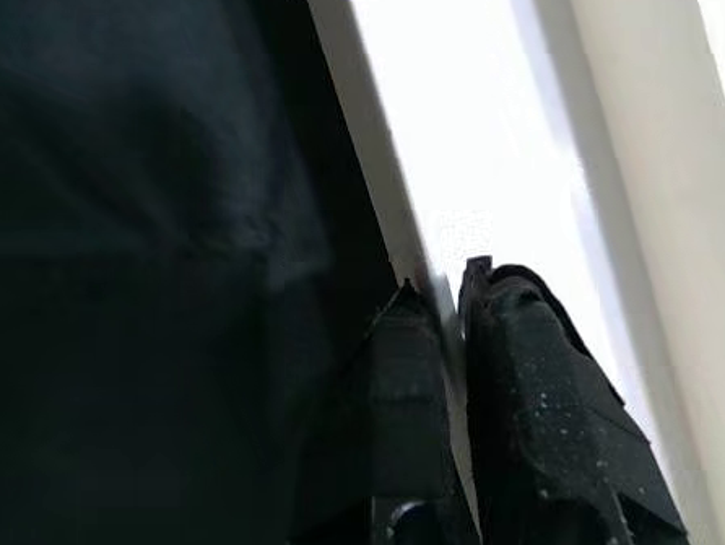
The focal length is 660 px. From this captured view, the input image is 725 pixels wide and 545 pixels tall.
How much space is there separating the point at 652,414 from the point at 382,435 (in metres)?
0.10

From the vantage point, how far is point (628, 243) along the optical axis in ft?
0.48

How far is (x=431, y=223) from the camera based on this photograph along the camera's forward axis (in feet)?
0.28

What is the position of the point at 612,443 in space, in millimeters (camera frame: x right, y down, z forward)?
(24, 17, 65)

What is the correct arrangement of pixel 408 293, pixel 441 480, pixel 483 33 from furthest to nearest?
pixel 483 33, pixel 408 293, pixel 441 480

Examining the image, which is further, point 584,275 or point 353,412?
point 584,275

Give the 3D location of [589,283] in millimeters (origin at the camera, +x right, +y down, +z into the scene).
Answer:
(50, 2, 143)

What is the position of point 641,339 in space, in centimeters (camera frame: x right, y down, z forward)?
(6.3, 1.5, 14.8)

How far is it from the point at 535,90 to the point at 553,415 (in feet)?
0.29

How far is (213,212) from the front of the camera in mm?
97

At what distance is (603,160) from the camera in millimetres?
144

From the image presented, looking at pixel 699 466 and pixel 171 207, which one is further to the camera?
pixel 699 466

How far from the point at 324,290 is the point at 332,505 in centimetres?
4.7

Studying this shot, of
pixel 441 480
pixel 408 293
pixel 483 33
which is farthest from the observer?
pixel 483 33

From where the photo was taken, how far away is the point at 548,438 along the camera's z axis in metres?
0.06

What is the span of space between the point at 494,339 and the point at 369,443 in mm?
20

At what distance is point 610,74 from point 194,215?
98 millimetres

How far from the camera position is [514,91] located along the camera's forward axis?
132mm

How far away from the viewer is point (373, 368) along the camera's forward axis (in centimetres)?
7.2

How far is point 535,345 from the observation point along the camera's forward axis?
74 millimetres

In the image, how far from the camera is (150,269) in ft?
0.31

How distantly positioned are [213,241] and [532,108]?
0.07 metres

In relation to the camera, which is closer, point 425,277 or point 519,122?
point 425,277
